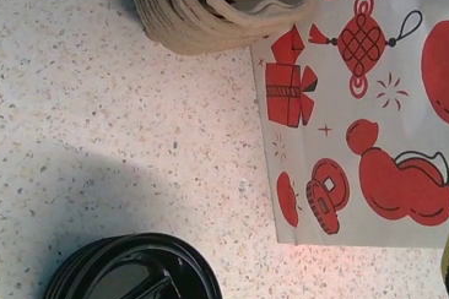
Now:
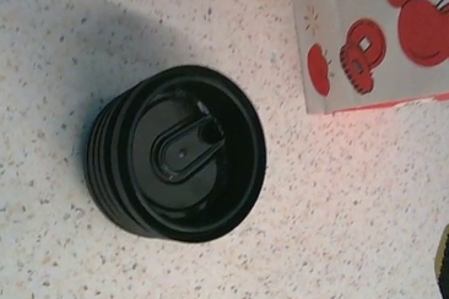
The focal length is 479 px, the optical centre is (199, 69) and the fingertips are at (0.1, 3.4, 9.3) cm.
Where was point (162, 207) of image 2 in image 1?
out of view
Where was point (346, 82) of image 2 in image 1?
[313, 219]
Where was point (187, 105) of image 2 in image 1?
[145, 267]
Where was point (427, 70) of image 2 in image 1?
[389, 223]
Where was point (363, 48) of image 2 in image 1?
[328, 188]
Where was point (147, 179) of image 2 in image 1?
out of view
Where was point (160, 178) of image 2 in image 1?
out of view
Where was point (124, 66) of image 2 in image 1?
[84, 213]
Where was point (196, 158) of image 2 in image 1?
out of view
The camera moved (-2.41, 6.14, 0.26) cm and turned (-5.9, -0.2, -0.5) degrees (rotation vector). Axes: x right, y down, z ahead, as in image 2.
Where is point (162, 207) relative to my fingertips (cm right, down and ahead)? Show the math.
Same point in image 1: out of view, so can't triangulate
Depth by eye ≈ 24.9 cm
Right of the camera = (x − centre x) × depth / focal length = (162 − 199) × 24.9 / 479 = -1.9 cm
Down from the camera = (y − centre y) × depth / focal length = (207 − 69) × 24.9 / 479 = 7.2 cm
Offset = (right, down, depth) − fingertips = (-1.9, 7.2, 24.9) − (0.1, 3.4, 9.3) = (-2.0, 3.8, 15.6) cm
Would closing now pinch that exact spot? no
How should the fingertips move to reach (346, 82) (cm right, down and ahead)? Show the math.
Same point in image 1: (313, 219)
Lens distortion: small
With the camera's turn undone = (313, 219) rotated by (5.9, 0.2, 0.5) degrees = (311, 167)
Disparity in y = 167 − 82 = 85 px
Pixels from centre = 167 − 69 = 98 px
Depth = (focal length × move down − pixels from centre × move ahead) / disparity = (479 × 6.14 − 98 × 0.26) / 85 = (2941.06 − 25.48) / 85 = 2915.58 / 85 = 34.3 cm
Right of the camera = (x − centre x) × depth / focal length = (346 − 199) × 34.3 / 479 = 10.5 cm
Down from the camera = (y − centre y) × depth / focal length = (82 − 69) × 34.3 / 479 = 0.9 cm
Offset = (right, down, depth) − fingertips = (10.5, 0.9, 34.3) − (0.1, 3.4, 9.3) = (10.4, -2.5, 25.0) cm
Would closing now pinch that exact spot? no
